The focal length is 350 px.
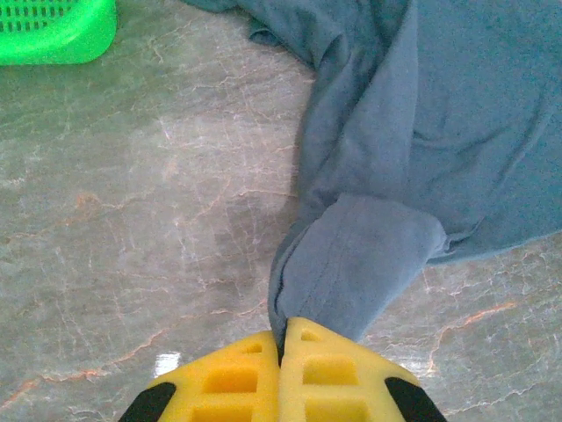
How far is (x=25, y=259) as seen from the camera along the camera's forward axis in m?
0.287

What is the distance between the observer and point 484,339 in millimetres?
325

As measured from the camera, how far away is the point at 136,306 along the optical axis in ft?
0.970

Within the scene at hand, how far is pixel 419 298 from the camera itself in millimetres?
319

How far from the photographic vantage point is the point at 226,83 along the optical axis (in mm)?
300

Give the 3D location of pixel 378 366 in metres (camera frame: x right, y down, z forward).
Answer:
(0.020, 0.030, 0.068)

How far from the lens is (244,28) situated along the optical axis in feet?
0.986

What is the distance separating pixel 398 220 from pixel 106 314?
0.822 ft

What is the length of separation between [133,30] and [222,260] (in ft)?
0.692

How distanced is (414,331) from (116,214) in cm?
28.7

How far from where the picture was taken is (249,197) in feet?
0.994

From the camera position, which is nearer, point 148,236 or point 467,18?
point 148,236

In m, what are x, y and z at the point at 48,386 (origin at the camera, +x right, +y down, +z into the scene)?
(-0.193, 0.148, 0.290)

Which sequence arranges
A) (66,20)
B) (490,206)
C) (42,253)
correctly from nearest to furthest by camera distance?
(66,20), (42,253), (490,206)

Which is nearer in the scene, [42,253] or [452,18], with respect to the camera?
[42,253]

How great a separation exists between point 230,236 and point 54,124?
175 millimetres

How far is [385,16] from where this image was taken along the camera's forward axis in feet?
0.979

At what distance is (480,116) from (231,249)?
0.844 feet

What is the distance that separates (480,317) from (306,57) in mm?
290

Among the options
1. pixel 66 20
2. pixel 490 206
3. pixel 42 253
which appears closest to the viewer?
pixel 66 20

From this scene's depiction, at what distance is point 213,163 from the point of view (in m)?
0.300

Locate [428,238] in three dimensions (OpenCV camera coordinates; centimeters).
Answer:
(10.8, 1.9, 24.7)
